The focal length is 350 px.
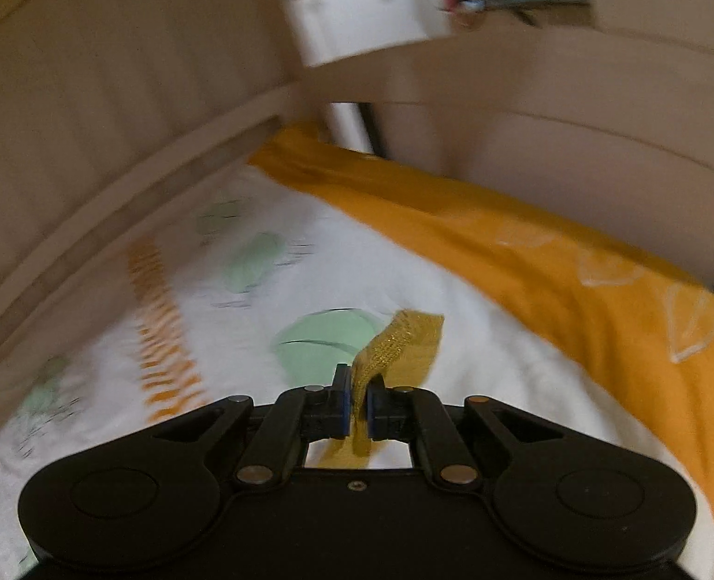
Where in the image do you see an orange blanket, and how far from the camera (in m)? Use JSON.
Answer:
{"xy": [516, 248], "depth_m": 0.338}

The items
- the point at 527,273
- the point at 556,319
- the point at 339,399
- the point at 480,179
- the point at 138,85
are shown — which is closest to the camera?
the point at 339,399

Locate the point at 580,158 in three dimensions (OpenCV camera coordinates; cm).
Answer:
(26.4, -15.7, 32.9)

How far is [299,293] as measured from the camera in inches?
17.38

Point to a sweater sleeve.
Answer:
(401, 346)

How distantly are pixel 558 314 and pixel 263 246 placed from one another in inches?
17.67

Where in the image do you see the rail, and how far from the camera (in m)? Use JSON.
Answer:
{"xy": [124, 189], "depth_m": 0.710}

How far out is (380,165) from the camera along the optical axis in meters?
0.621

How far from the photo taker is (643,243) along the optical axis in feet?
0.996

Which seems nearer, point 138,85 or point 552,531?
point 552,531

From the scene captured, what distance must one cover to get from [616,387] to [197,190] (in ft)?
2.981

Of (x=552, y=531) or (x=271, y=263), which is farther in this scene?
(x=271, y=263)

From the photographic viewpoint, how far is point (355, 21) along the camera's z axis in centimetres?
74.7

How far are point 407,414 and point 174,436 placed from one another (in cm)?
6.2

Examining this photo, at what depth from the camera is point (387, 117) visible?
1.954 feet

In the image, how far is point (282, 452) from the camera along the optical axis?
2.51 inches

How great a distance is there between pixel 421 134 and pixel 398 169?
0.076 metres

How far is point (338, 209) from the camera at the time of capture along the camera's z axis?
54.4 centimetres

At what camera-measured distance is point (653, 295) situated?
9.26 inches

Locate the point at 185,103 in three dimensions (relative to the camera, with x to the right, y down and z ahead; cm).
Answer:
(-44.2, -48.2, 72.2)
